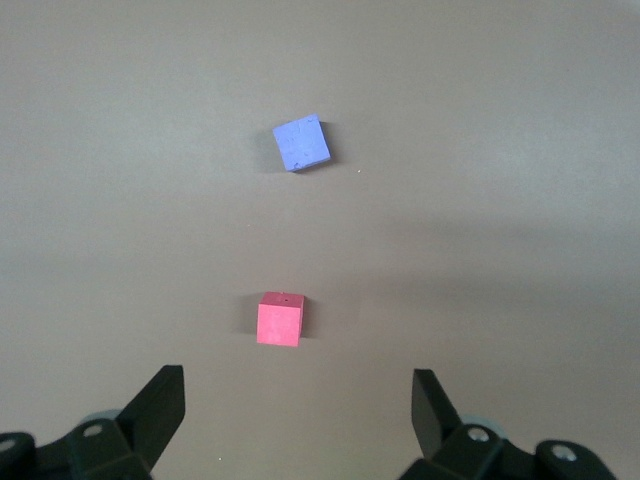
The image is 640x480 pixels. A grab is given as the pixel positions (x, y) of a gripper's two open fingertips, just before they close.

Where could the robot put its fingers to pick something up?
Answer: [[275, 154], [331, 135]]

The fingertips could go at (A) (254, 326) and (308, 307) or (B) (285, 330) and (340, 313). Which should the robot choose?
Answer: A

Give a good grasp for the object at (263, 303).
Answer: [[254, 315], [307, 320]]

